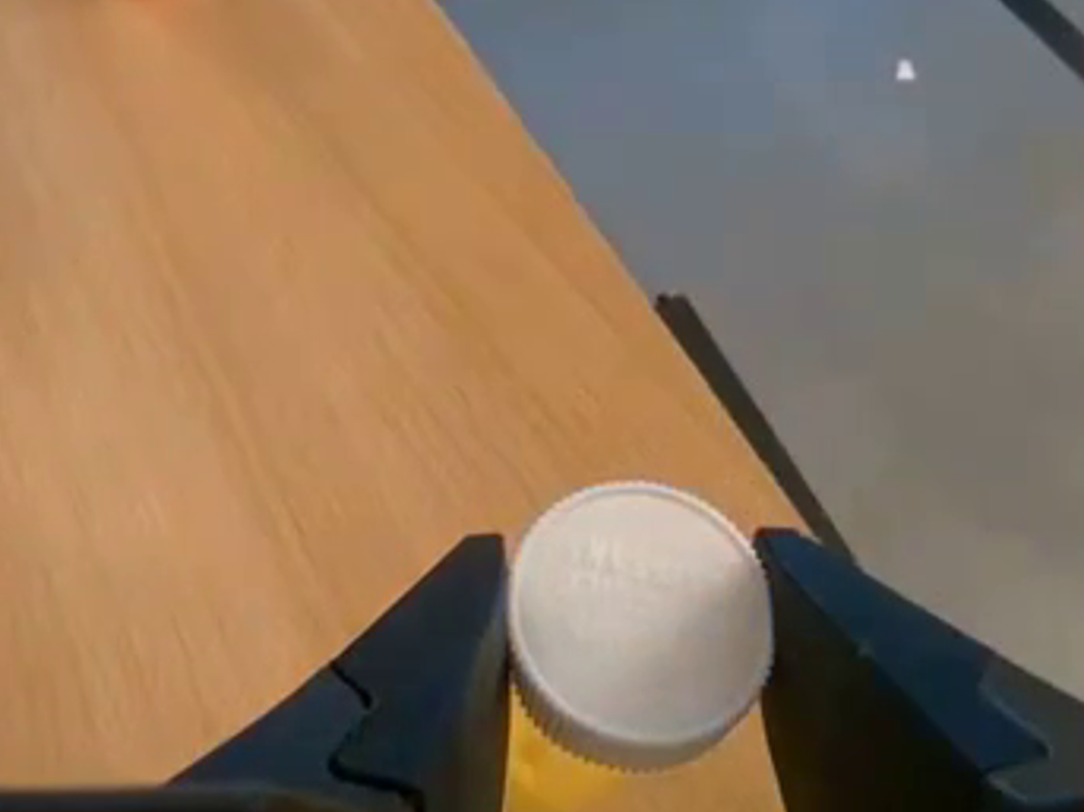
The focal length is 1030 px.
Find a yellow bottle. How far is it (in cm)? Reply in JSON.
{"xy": [639, 617], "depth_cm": 9.3}
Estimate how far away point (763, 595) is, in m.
0.095
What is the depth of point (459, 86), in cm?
21.6
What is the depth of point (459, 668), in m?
0.075
